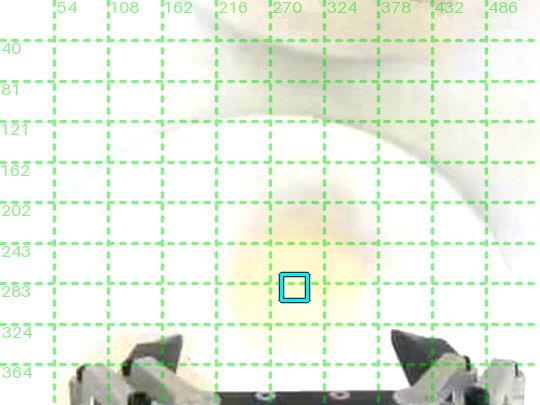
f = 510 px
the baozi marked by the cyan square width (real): 3.1 inches.
